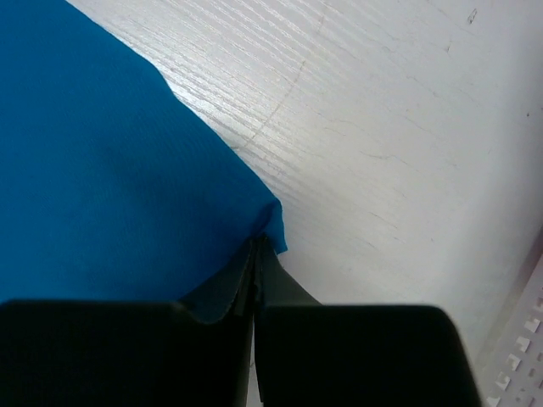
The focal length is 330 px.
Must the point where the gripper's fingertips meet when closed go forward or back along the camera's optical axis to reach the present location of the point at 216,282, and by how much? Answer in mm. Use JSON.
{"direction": "back", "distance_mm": 58}

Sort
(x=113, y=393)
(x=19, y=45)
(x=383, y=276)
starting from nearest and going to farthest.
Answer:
(x=113, y=393) < (x=19, y=45) < (x=383, y=276)

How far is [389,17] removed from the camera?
149 millimetres

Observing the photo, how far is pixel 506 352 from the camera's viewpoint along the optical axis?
168 millimetres

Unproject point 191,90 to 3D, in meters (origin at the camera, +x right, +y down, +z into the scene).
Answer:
(-0.033, -0.049, 0.137)

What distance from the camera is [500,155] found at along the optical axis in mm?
170

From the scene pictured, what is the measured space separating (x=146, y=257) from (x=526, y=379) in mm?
181

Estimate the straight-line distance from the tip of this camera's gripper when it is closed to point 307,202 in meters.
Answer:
0.030

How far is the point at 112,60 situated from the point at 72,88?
0.019 metres

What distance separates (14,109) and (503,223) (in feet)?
0.761

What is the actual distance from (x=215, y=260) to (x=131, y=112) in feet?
0.234

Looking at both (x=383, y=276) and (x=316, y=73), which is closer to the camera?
(x=316, y=73)

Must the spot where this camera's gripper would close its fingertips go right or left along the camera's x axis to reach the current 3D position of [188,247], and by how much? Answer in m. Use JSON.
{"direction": "left", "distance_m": 0.030}

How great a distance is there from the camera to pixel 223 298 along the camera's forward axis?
8.0cm

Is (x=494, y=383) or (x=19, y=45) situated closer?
(x=19, y=45)

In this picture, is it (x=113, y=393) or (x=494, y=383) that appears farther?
(x=494, y=383)

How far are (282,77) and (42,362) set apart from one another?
0.137m

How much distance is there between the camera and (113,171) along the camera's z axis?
0.443 feet

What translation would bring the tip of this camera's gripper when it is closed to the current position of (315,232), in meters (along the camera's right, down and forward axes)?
(0.027, -0.005, 0.007)

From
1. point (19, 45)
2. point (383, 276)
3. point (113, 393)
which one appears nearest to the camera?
point (113, 393)

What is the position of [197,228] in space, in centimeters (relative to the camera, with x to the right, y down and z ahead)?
(-3.2, 0.9, 14.5)

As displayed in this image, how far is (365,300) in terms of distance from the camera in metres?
0.167

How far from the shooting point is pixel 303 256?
0.157 m

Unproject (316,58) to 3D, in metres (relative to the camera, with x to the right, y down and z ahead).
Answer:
(0.019, -0.066, 0.145)

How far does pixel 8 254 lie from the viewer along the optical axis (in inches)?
5.19

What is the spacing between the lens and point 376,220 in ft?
0.530

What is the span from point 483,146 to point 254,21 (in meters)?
0.127
